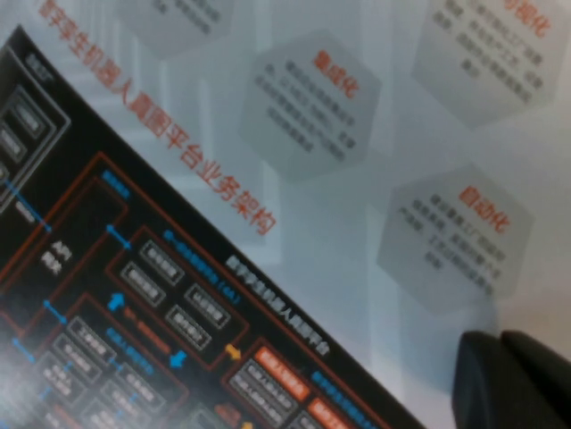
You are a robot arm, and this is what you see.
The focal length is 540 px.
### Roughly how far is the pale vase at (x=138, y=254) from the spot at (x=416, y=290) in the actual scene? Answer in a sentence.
I can't find the pale vase in this picture.

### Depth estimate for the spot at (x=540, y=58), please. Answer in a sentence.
The spot at (x=540, y=58) sits about 13.4 centimeters away.

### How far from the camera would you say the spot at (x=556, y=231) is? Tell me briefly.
13.1 centimeters or so.

